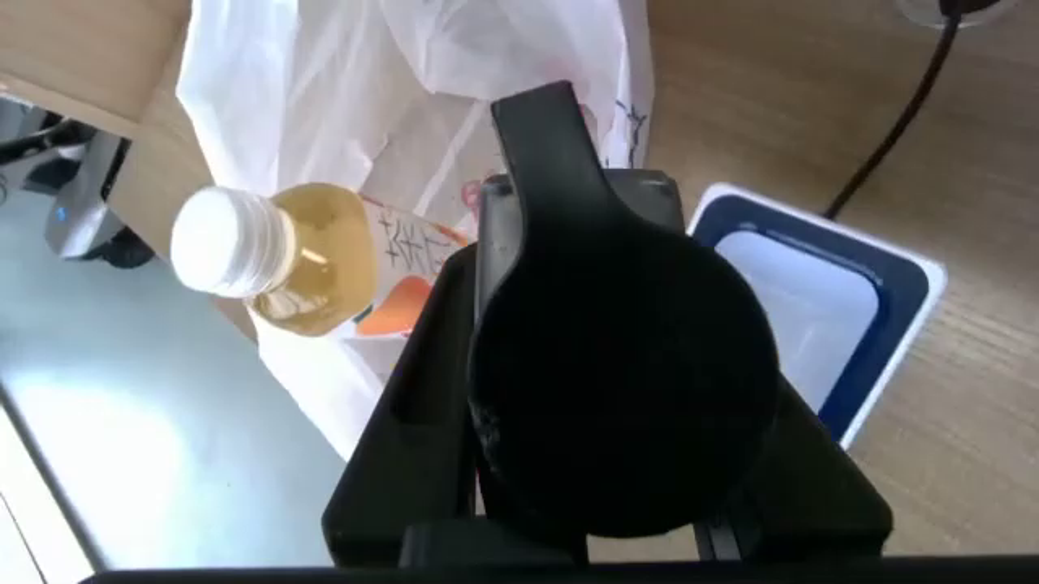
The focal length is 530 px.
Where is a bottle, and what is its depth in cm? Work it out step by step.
Pixel: (327, 258)
Opposite edges: (283, 328), (338, 186)
Span in the image = sqrt((338 - 283)**2 + (328 - 186)**2) = 152 px
True span ~ 6.4 cm
Depth = focal length * true span / span in the image = 530 * 6.4 / 152 = 22.3 cm
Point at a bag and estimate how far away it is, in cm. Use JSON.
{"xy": [336, 91], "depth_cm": 34.0}
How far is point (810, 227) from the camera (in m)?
0.205
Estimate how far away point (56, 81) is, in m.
0.492
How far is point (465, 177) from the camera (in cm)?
35.5
